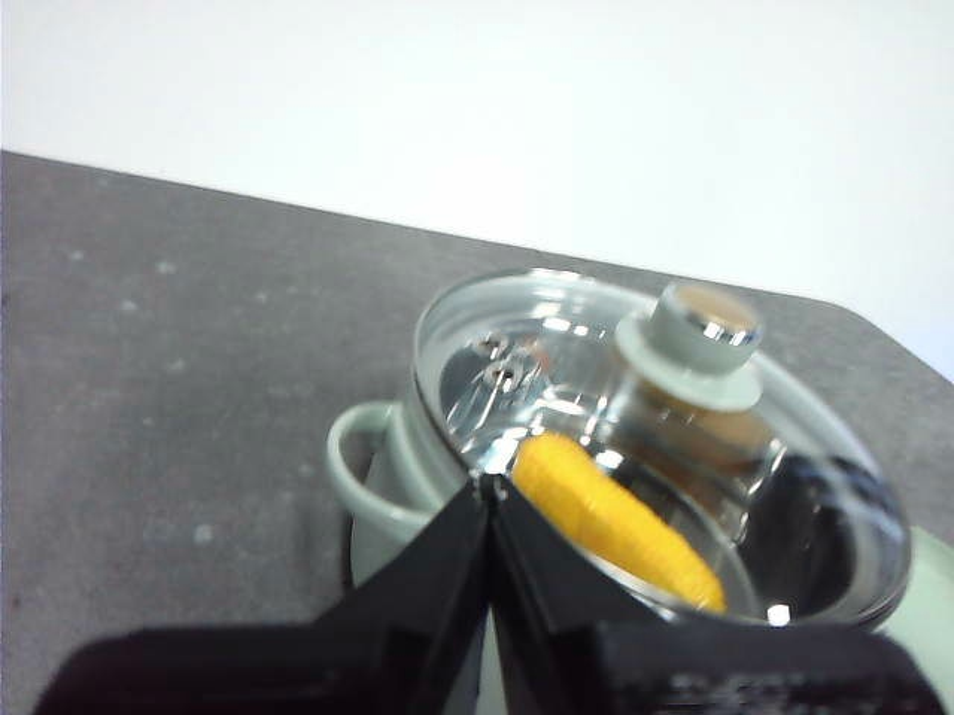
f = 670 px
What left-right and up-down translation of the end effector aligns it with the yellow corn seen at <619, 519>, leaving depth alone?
Shift 60 millimeters right and 106 millimeters down.
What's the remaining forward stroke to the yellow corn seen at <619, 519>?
Something like 150 millimeters.
